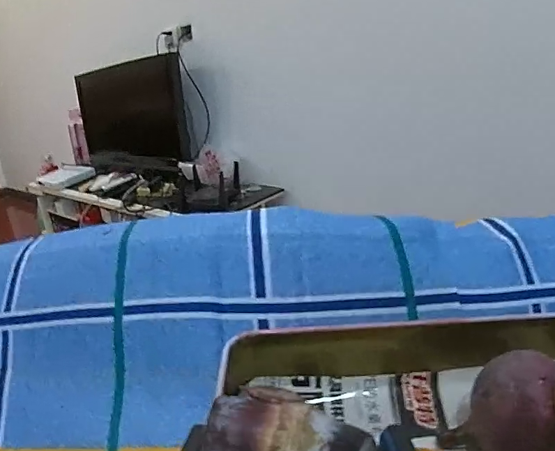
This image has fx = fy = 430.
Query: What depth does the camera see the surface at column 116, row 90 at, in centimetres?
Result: 175.9 centimetres from the camera.
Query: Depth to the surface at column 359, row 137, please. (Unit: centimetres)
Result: Estimated at 131.3 centimetres.
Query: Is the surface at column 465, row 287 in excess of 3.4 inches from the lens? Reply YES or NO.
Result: YES
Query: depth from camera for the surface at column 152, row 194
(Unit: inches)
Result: 61.2 inches from the camera.
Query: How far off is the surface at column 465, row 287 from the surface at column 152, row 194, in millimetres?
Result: They're about 1463 millimetres apart.
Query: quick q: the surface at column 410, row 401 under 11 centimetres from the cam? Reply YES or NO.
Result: NO
